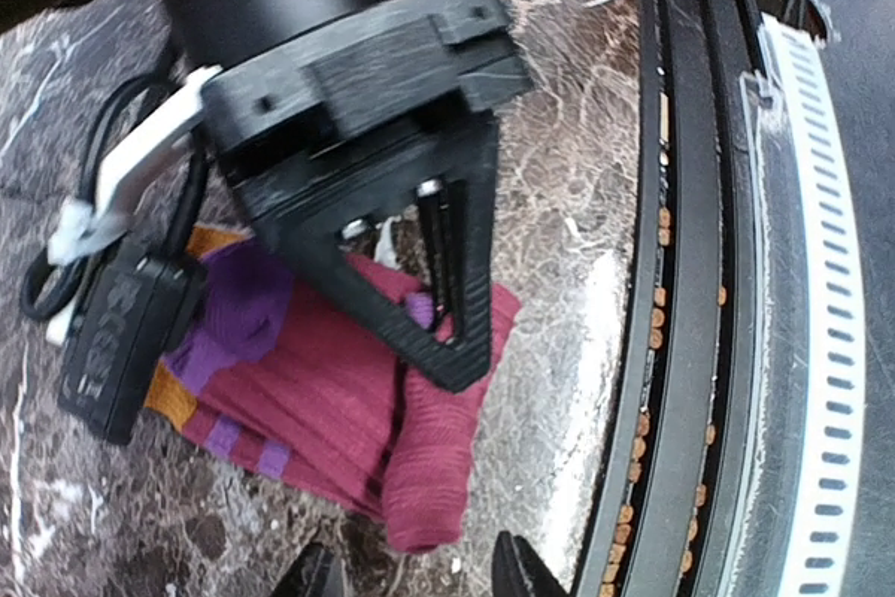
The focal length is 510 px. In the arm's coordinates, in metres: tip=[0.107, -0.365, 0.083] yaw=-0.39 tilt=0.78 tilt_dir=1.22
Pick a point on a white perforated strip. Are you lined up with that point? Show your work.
White perforated strip: pixel (824, 511)
Going straight down, the gripper lands at: (420, 533)
Gap right in the image ≈ 0.164 m
Gap up in the image ≈ -0.017 m (as if seen from straight overhead; perspective puts the point's pixel above the landing spot)
Image right, in the arm's axes = (cos(yaw), sin(yaw)) = (cos(-0.39), sin(-0.39)) = (0.925, -0.380)
Image up, in the arm's axes = (-sin(yaw), cos(yaw)) = (0.380, 0.925)
Move = gap right × image right + gap up × image up = 0.164 × (0.925, -0.380) + (-0.017) × (0.380, 0.925) = (0.145, -0.078) m
New position = tip + move = (0.107, -0.365) + (0.145, -0.078) = (0.252, -0.443) m
Distance to move = √(0.145² + (-0.078)²) = 0.165 m
Lined up (within 0.02 m)? 0.165 ≥ 0.02, so no
